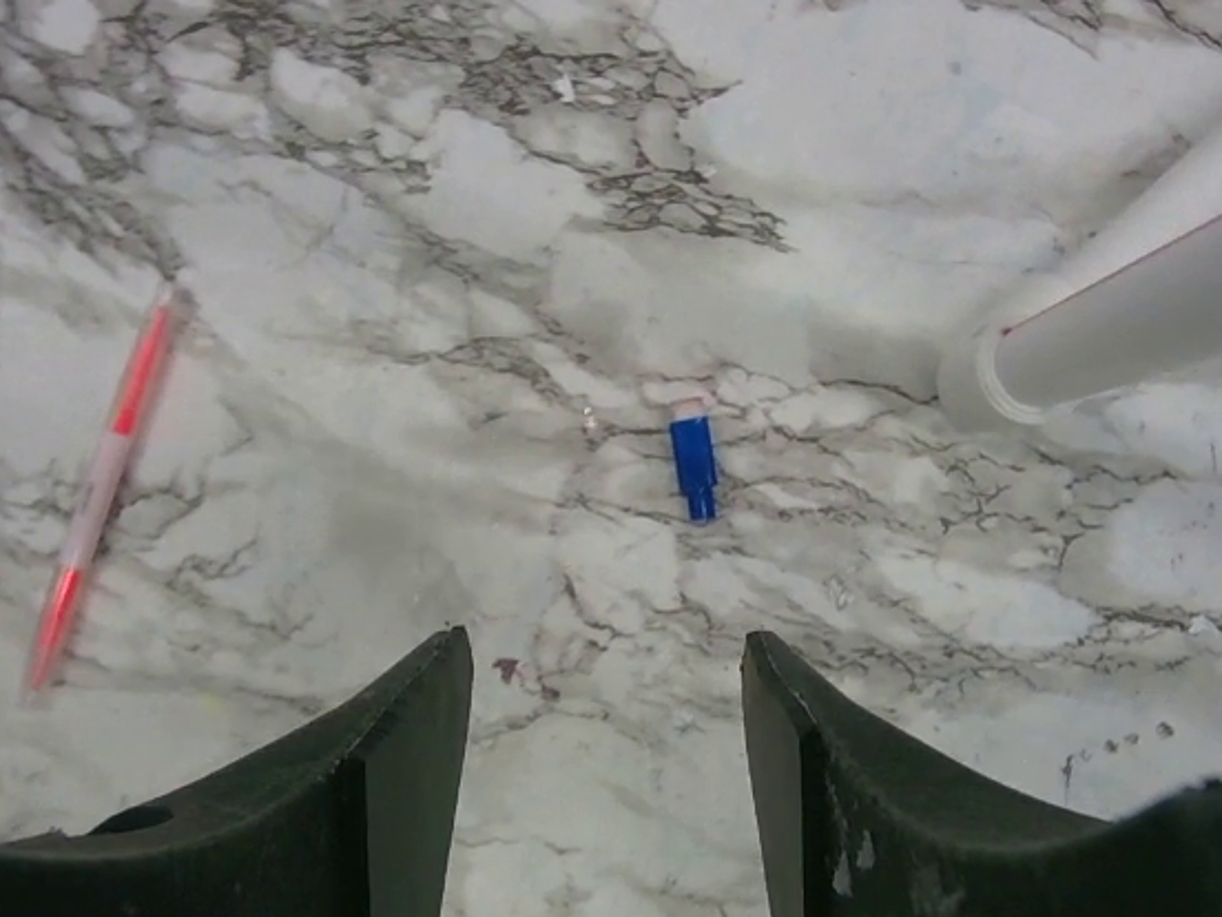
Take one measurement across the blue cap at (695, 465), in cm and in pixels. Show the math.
Real size ≈ 3.4 cm
Edges: (688, 418), (704, 521)
Size in the image = √((704 - 688)² + (521 - 418)²) = 104 px
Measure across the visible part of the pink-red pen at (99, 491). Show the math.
Real size ≈ 15.3 cm
Edges: (25, 703), (170, 291)
Size in the image = √((170 - 25)² + (703 - 291)²) = 437 px
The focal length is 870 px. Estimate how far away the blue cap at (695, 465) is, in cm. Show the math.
Distance = focal length × real size / size in the image = 870 × 3.4 / 104 = 28.4 cm
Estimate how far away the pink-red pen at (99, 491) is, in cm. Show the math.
Distance = focal length × real size / size in the image = 870 × 15.3 / 437 = 30.5 cm
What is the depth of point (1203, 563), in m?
0.291
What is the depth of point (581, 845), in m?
0.299
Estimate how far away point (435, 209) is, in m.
0.292
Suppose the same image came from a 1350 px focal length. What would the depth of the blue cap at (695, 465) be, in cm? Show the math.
Distance = focal length × real size / size in the image = 1350 × 3.4 / 104 = 44.1 cm
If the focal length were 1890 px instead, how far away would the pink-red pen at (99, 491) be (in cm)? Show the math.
Distance = focal length × real size / size in the image = 1890 × 15.3 / 437 = 66.2 cm
